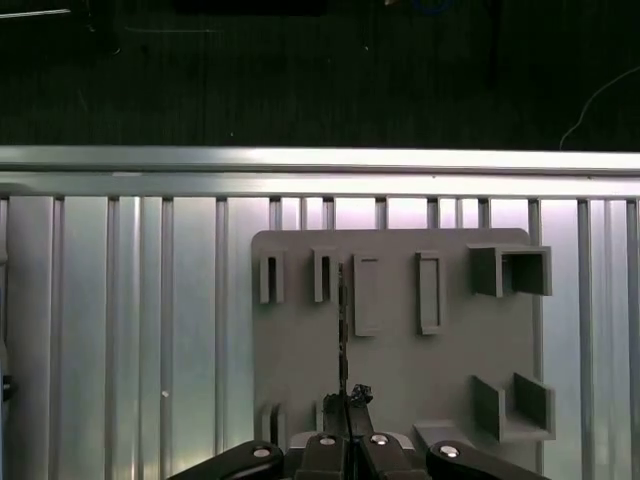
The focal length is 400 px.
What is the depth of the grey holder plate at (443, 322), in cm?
29.6
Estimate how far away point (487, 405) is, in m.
0.27
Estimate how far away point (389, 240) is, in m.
0.29
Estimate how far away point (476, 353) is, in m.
0.29
